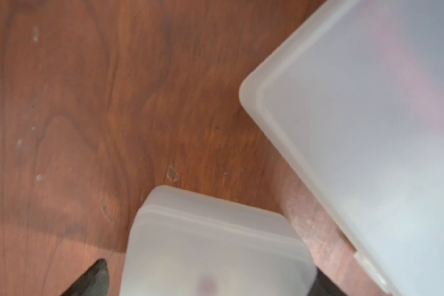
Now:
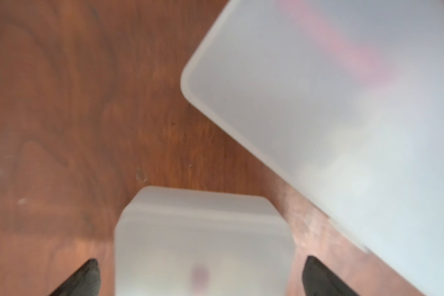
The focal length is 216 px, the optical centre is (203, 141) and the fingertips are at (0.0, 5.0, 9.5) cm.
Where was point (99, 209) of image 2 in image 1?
[121, 200]
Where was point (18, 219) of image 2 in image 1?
[31, 196]
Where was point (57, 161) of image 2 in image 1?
[86, 143]
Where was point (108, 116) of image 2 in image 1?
[151, 106]
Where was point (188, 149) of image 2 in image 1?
[227, 156]
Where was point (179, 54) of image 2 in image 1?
[241, 56]
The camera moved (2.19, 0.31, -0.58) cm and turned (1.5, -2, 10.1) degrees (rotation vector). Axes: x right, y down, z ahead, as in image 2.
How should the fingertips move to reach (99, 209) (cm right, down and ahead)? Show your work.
Match in image 1: (121, 200)
Lens distortion: small
With the camera's turn undone = (121, 200) rotated by (-1.5, 2, -10.1) degrees = (141, 218)
Parallax in x = 141 − 99 = 42 px
Pixels from centre = 141 − 203 = -62 px
Depth = (focal length × move right − pixels from centre × move ahead) / parallax = (216 × 2.19 − (-62) × (-0.58)) / 42 = (473.04 − 35.96) / 42 = 437.08 / 42 = 10.4 cm
Right of the camera ≈ -5.0 cm
Down from the camera ≈ 3.0 cm
Offset = (right, down, depth) − fingertips = (-5.0, 3.0, 10.4) − (0.0, 5.0, 9.5) = (-5.0, -2.0, 0.9) cm
Between the fingers? no
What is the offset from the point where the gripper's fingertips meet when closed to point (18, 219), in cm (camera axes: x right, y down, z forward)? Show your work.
Match in image 1: (31, 196)
Lens distortion: small
With the camera's turn undone = (31, 196) rotated by (-1.5, 2, -10.1) degrees = (54, 229)
Parallax in x = 54 − 18 = 36 px
Pixels from centre = 54 − 203 = -149 px
Depth = (focal length × move right − pixels from centre × move ahead) / parallax = (216 × 2.19 − (-149) × (-0.58)) / 36 = (473.04 − 86.42) / 36 = 386.62 / 36 = 10.7 cm
Right of the camera ≈ -9.2 cm
Down from the camera ≈ 3.6 cm
Offset = (right, down, depth) − fingertips = (-9.2, 3.6, 10.7) − (0.0, 5.0, 9.5) = (-9.2, -1.4, 1.2) cm
Between the fingers? no
